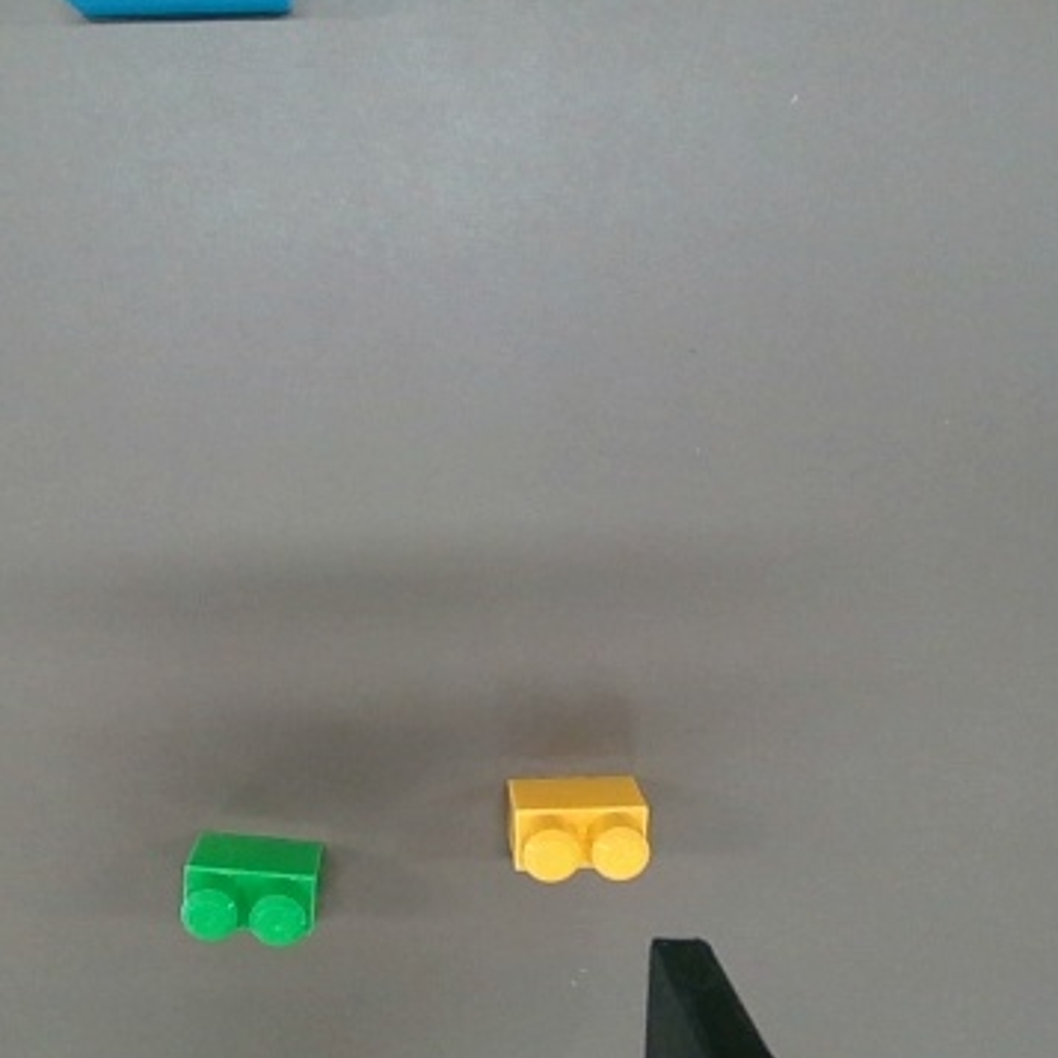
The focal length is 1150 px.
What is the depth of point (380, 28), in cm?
50.4
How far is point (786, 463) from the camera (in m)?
0.538
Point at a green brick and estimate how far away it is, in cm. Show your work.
Location: (244, 881)
Edge pixels: (184, 882), (316, 894)
Size in pixels = √((316 − 184)² + (894 − 882)²) = 133 px
True size ≈ 6.2 cm
Distance = focal length × true size / size in pixels = 1150 × 6.2 / 133 = 53.6 cm
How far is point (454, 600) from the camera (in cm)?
55.2
